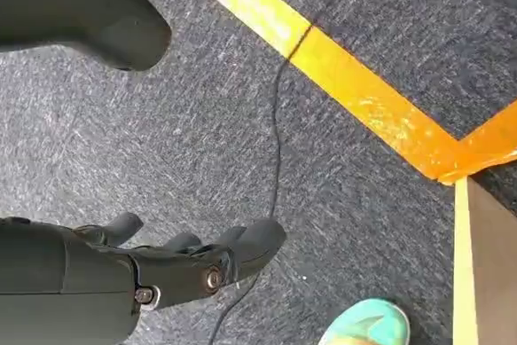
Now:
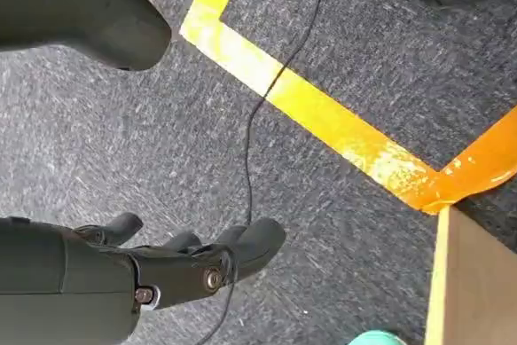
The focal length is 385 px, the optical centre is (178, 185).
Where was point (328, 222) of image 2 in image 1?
[337, 188]
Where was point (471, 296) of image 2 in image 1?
[495, 266]
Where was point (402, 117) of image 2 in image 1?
[427, 81]
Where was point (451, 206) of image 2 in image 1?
[468, 177]
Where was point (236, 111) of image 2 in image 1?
[249, 67]
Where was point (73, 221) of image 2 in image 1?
[69, 176]
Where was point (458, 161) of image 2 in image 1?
[481, 131]
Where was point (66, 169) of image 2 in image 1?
[63, 122]
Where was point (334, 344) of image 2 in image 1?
[330, 310]
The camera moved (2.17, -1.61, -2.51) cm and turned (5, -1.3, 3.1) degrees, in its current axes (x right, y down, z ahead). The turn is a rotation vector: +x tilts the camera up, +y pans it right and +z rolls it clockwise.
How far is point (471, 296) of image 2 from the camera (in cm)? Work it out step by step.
In image 1: (495, 266)
Lens distortion: small
Corrected for the turn = (495, 266) rotated by (-5, 1.3, -3.1) degrees = (522, 285)
Parallax in x = 522 - 471 = 51 px
Pixels from centre = 522 - 178 = 344 px
Depth = (focal length × move right - pixels from centre × move ahead) / parallax = (385 × 2.17 - 344 × (-2.51)) / 51 = (835.45 - (-863.44)) / 51 = 1698.89 / 51 = 33.3 cm
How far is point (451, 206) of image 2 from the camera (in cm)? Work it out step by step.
In image 1: (468, 177)
Lens distortion: small
Corrected for the turn = (468, 177) rotated by (-5, 1.3, -3.1) degrees = (482, 195)
Parallax in x = 482 - 451 = 31 px
Pixels from centre = 482 - 178 = 304 px
Depth = (focal length × move right - pixels from centre × move ahead) / parallax = (385 × 2.17 - 304 × (-2.51)) / 31 = (835.45 - (-763.04)) / 31 = 1598.49 / 31 = 51.6 cm
